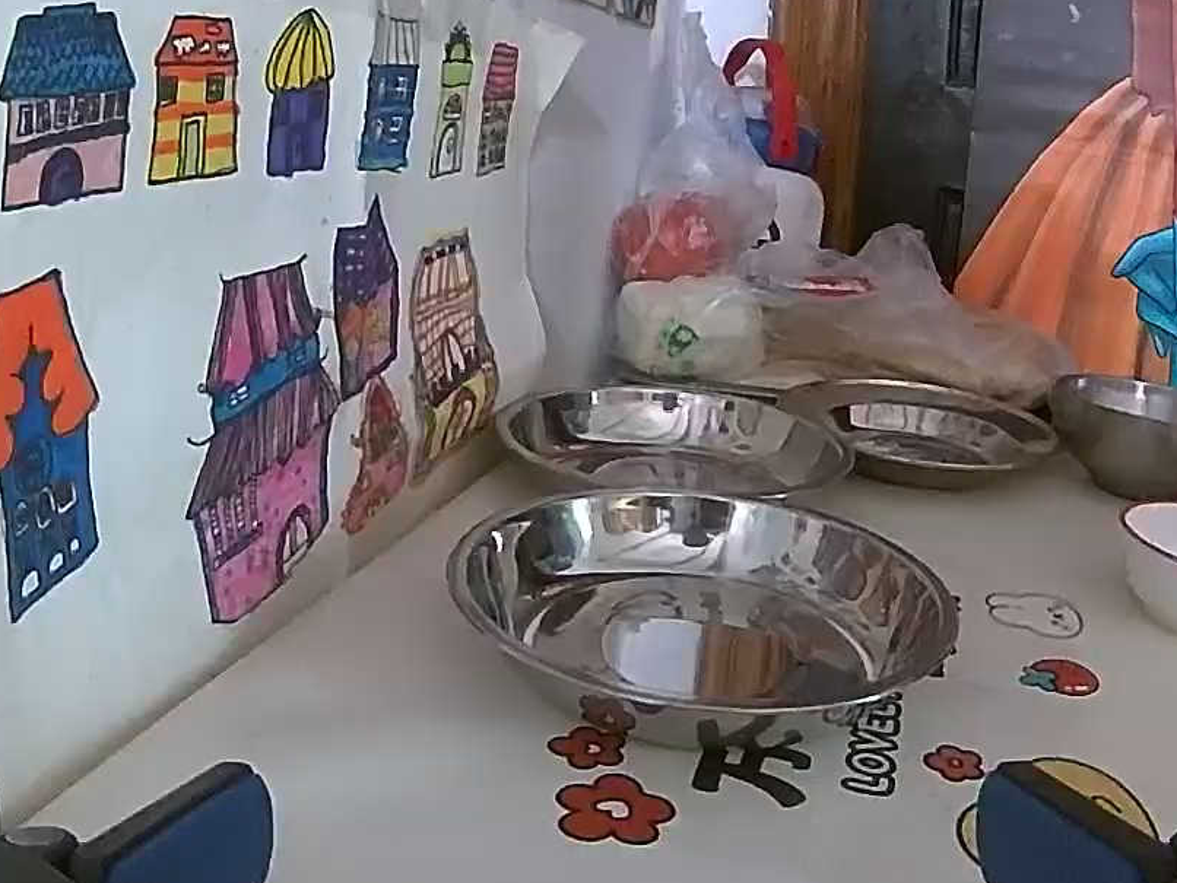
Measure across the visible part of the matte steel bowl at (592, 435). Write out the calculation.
Real size ≈ 16.4 cm
Opposite edges: (498, 426), (849, 451)
Apparent size = √((849 − 498)² + (451 − 426)²) = 352 px
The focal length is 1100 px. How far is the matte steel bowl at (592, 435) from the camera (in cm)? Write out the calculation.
Depth = focal length × real size ÷ apparent size = 1100 × 16.4 ÷ 352 = 51.2 cm
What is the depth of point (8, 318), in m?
0.224
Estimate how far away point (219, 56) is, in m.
0.280
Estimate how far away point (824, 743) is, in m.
0.324
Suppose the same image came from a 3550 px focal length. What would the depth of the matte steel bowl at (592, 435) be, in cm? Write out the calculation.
Depth = focal length × real size ÷ apparent size = 3550 × 16.4 ÷ 352 = 165.4 cm
